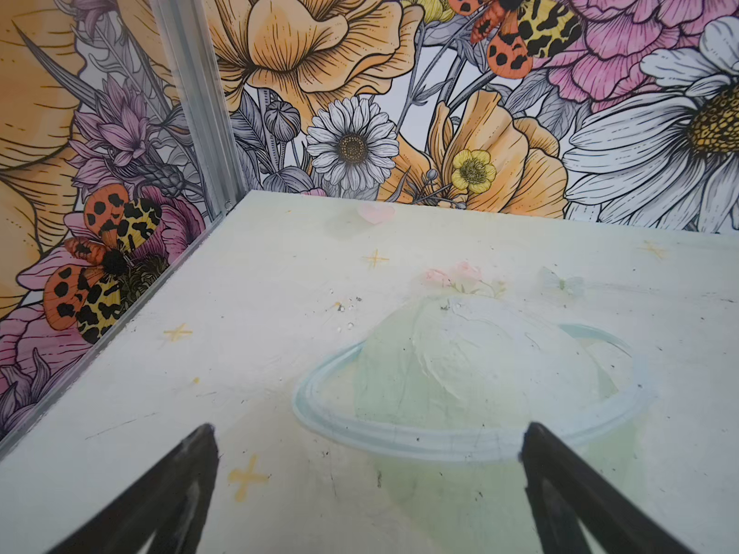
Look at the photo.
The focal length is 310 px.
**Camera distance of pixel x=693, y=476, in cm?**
about 19.2 cm

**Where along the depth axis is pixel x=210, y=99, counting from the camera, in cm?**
about 39.9 cm

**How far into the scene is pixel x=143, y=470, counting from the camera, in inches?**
about 7.6 in

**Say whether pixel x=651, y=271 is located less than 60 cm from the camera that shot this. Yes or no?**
yes

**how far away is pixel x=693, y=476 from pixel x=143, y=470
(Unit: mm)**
about 338 mm

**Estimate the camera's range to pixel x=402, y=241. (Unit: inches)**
about 14.5 in

